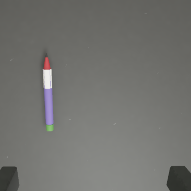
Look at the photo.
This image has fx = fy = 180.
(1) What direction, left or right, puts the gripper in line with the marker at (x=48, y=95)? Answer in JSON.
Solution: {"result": "left"}
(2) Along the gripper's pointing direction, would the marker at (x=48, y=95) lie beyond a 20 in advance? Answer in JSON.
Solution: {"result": false}
